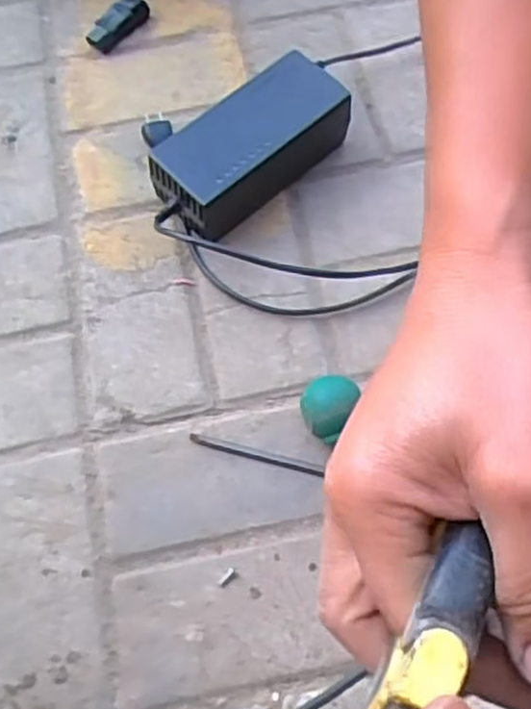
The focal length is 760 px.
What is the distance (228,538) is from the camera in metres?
0.55

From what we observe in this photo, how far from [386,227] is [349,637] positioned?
45.3 centimetres

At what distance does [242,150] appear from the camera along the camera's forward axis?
1.983 feet

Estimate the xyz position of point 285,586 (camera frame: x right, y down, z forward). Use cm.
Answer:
(1.4, 16.0, 53.6)

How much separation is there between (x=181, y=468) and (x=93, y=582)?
99 millimetres

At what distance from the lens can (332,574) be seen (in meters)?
0.25

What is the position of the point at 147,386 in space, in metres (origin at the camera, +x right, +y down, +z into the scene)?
(-0.093, 0.024, 0.599)

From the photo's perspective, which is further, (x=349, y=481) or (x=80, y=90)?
(x=80, y=90)

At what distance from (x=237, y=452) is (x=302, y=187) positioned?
0.807ft

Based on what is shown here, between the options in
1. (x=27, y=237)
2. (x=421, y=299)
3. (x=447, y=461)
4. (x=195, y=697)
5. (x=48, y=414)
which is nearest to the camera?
(x=447, y=461)

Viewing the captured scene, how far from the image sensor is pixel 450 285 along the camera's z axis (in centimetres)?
22.5

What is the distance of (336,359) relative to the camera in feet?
1.97

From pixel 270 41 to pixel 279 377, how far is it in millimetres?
353

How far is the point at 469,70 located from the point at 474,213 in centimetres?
5.0

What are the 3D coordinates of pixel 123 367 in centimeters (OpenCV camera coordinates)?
(-11.3, 0.9, 60.6)

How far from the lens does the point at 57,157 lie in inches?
27.50

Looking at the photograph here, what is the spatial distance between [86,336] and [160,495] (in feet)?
0.48

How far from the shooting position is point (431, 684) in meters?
0.19

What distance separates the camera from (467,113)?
0.24m

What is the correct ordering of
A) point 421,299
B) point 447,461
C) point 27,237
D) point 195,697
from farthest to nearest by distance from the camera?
1. point 27,237
2. point 195,697
3. point 421,299
4. point 447,461

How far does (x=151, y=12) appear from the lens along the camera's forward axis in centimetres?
74.5

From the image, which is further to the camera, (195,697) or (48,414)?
(48,414)

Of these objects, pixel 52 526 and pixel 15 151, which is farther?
pixel 15 151
